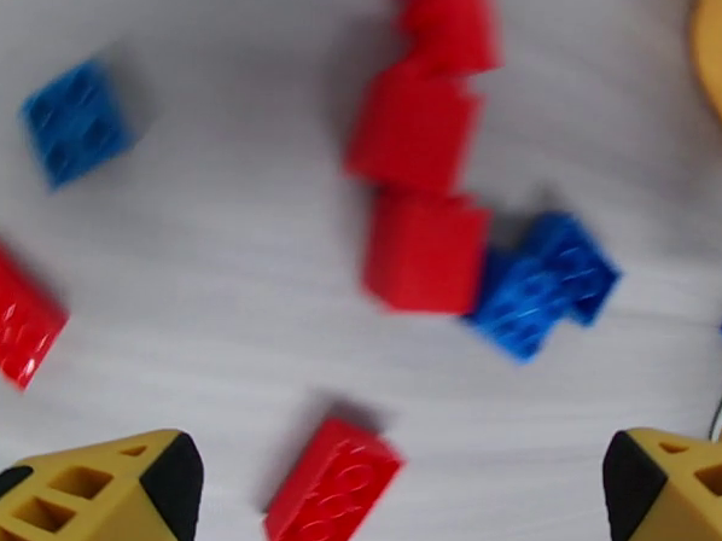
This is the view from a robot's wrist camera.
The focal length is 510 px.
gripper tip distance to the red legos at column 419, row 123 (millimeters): 112
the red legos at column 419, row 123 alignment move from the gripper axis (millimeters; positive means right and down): 10, -41
